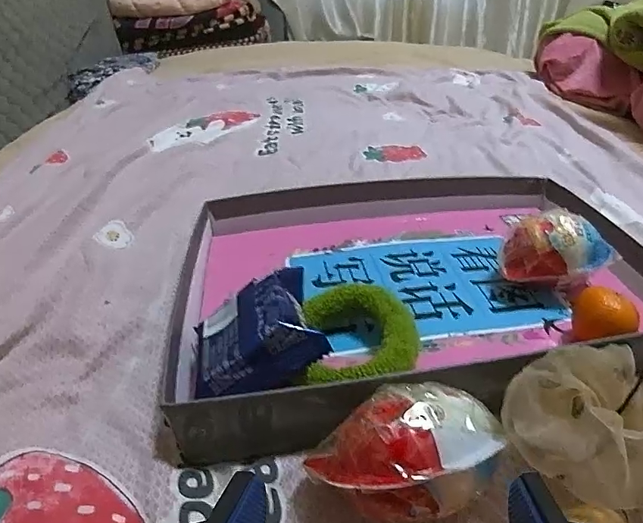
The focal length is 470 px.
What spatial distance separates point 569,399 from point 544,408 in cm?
1.0

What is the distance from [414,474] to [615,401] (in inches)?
3.30

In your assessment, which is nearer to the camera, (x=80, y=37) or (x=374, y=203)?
(x=374, y=203)

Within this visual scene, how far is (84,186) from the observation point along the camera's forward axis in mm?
469

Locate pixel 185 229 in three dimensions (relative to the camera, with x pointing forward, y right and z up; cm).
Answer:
(38.0, -11.3, 3.0)

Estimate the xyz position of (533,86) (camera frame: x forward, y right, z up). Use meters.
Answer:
(0.885, 0.430, 0.396)

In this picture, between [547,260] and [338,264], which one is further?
[338,264]

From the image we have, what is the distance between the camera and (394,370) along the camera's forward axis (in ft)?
0.66

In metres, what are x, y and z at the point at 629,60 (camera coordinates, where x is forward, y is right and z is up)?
(0.778, 0.618, 0.472)

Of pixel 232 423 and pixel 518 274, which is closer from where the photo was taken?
pixel 232 423

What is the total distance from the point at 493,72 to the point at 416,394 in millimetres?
994

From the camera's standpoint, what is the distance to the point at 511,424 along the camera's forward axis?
0.501ft

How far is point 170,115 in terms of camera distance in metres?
0.69

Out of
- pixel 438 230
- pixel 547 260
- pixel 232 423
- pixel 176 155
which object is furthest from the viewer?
pixel 176 155

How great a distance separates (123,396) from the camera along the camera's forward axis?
0.749ft

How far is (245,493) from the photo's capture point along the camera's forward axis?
0.329 ft

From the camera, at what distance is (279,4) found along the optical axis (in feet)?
7.83

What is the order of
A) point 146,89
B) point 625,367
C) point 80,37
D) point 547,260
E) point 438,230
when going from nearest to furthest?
point 625,367 < point 547,260 < point 438,230 < point 146,89 < point 80,37

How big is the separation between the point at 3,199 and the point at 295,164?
0.37 meters

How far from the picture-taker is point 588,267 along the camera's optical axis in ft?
0.84

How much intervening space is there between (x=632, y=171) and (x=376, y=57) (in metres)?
0.84

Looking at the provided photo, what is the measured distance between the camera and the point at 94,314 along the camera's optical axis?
0.29m

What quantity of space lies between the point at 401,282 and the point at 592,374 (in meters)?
0.15
